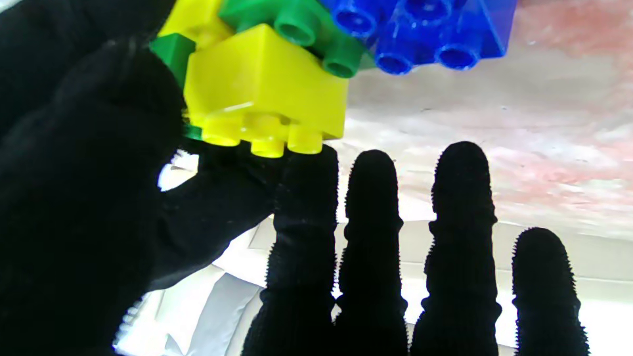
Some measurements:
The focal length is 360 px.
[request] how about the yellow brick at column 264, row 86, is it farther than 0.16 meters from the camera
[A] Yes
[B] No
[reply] B
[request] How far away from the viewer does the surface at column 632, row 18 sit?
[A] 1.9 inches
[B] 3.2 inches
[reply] B
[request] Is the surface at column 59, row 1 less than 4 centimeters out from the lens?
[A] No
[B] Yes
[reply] A
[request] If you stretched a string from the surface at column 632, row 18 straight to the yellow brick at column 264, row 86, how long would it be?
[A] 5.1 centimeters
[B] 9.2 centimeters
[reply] B
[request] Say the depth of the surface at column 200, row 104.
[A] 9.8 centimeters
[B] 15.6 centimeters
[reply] A
